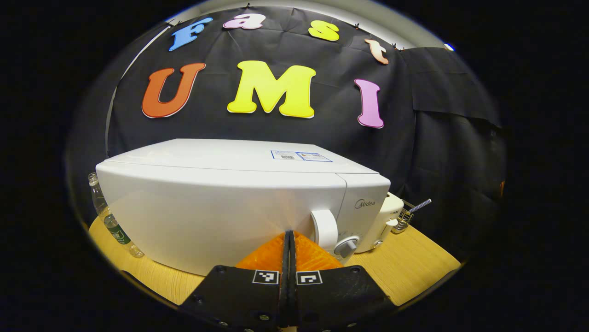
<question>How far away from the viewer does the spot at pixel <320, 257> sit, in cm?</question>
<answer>8.9</answer>
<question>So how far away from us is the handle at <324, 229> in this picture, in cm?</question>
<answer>11.5</answer>
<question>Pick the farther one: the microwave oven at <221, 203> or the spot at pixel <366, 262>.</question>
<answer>spot at pixel <366, 262></answer>
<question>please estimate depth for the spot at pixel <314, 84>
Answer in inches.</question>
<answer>21.0</answer>
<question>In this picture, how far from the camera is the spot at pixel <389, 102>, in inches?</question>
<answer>24.0</answer>
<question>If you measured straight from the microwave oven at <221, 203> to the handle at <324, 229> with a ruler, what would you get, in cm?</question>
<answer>9.1</answer>
